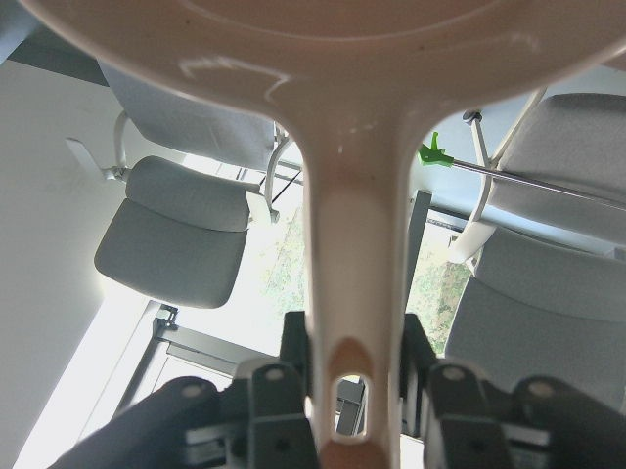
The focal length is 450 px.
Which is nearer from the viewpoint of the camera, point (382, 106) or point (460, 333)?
point (382, 106)

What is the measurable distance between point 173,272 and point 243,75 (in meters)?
1.713

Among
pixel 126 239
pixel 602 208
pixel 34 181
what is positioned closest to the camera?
pixel 602 208

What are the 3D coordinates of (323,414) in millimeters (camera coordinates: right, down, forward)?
(2, 55, 137)

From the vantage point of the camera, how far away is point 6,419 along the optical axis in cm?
159.3

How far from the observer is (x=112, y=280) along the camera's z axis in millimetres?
1717

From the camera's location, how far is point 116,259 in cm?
172.7

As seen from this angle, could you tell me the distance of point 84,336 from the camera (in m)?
1.749

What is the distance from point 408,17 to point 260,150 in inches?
57.45

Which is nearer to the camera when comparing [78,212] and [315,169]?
[315,169]

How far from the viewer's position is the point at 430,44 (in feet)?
0.450

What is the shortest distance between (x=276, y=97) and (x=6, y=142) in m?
2.204

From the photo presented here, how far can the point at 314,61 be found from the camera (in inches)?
5.33

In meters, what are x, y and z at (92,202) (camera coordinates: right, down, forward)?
(-0.958, -0.131, 1.926)

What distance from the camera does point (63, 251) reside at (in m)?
1.819

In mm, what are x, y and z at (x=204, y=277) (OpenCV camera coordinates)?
(-438, 174, 1765)

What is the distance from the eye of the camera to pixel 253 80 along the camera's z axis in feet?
0.435

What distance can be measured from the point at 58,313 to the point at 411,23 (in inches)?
76.46

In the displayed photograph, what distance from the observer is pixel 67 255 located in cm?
182.2

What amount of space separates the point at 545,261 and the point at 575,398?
3.905 ft

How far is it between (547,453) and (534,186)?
109.6 centimetres

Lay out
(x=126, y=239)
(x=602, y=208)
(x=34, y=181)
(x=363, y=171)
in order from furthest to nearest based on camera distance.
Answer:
(x=34, y=181), (x=126, y=239), (x=602, y=208), (x=363, y=171)

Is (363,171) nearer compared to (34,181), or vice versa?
(363,171)
